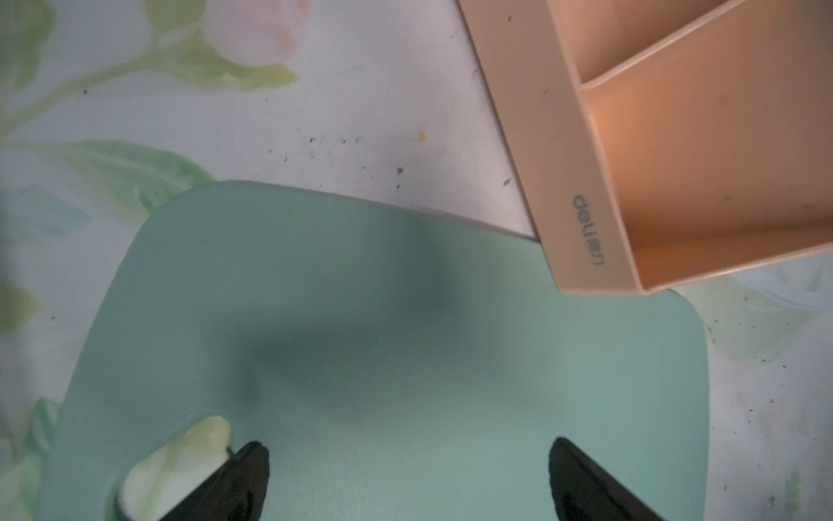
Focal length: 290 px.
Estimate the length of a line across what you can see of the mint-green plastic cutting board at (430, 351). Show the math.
Actual size ≈ 34.1 cm
Opposite edges: (83, 351), (705, 351)
Size in the image = 705 − 83 = 622 px
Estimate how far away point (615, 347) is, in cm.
18.0
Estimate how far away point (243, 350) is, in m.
0.119
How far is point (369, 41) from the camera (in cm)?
13.9
